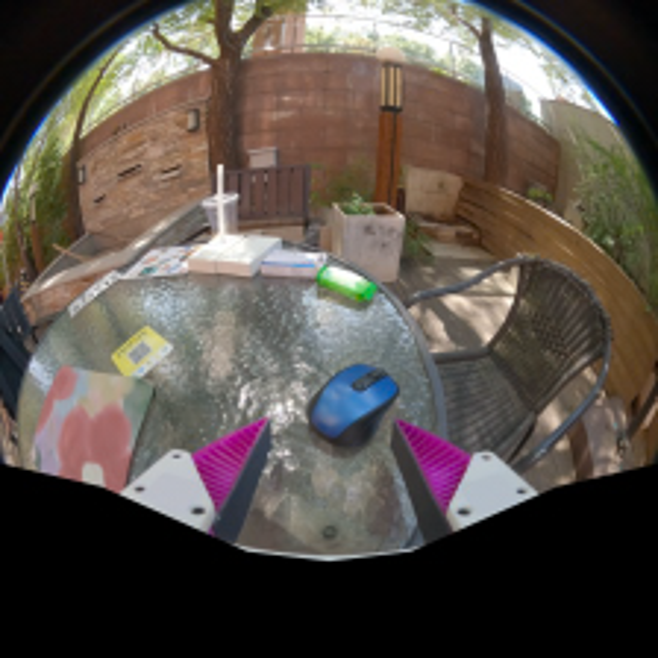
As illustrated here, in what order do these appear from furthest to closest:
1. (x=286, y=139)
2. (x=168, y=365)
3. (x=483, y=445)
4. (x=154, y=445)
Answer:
(x=286, y=139) > (x=483, y=445) > (x=168, y=365) > (x=154, y=445)

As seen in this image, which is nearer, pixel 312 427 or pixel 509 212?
pixel 312 427

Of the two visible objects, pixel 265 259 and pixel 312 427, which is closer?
pixel 312 427

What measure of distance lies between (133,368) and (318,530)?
0.928 ft

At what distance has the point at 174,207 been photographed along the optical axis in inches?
101.75

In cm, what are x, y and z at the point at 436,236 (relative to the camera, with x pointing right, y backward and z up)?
(121.3, -261.5, 104.2)

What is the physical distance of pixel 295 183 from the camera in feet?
3.33

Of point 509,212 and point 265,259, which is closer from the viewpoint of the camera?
point 265,259

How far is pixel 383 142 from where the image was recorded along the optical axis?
5.348 feet

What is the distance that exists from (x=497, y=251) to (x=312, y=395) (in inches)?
117.98

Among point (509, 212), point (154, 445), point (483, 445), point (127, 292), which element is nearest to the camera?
point (154, 445)

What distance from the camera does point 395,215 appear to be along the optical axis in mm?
1579

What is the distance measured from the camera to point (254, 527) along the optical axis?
0.14 meters

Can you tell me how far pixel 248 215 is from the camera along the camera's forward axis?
1110 mm

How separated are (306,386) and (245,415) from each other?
6.9 centimetres

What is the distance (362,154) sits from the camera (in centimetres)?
266.1

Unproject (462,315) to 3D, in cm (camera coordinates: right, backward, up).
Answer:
(91.6, -160.1, 8.5)

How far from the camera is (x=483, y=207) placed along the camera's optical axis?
243.6 centimetres

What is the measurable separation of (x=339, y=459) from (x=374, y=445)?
0.03 meters

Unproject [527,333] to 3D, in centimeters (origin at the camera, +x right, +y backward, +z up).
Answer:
(62.0, -62.6, -1.6)

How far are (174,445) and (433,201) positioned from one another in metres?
3.61

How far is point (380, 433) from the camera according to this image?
0.710 feet

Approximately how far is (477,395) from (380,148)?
1.96 metres
